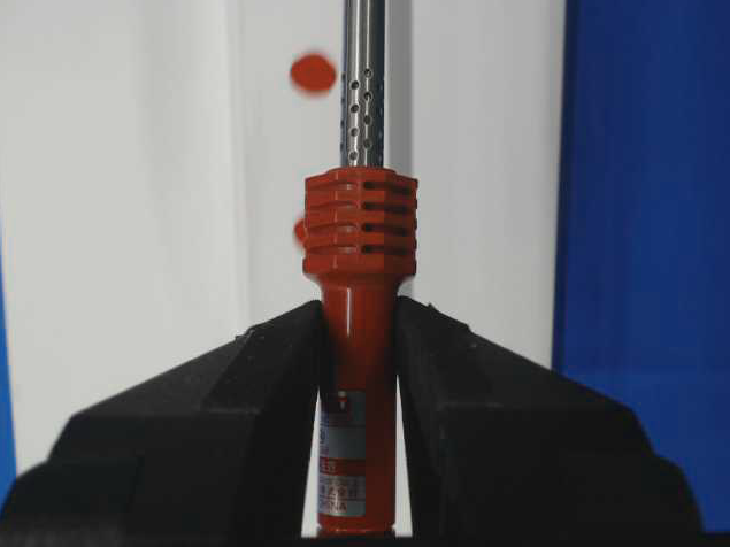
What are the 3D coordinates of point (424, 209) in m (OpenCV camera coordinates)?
(0.025, -0.026, 0.309)

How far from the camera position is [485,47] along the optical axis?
0.303 meters

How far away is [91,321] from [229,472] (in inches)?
9.70

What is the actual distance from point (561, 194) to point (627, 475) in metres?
0.257

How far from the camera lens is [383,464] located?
0.152 metres

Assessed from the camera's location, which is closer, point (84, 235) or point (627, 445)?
point (627, 445)

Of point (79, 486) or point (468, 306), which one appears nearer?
point (79, 486)

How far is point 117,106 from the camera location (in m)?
0.289

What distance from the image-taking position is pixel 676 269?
330 millimetres

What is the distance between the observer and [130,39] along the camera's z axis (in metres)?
0.286

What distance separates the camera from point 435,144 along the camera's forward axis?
30.6 cm

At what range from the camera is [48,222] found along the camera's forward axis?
0.292m

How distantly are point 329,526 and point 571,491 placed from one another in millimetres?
88

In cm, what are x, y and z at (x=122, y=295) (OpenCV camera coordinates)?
(-9.7, 0.9, 29.9)

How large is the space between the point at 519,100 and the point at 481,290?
8.0 centimetres

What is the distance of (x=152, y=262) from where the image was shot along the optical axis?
299mm
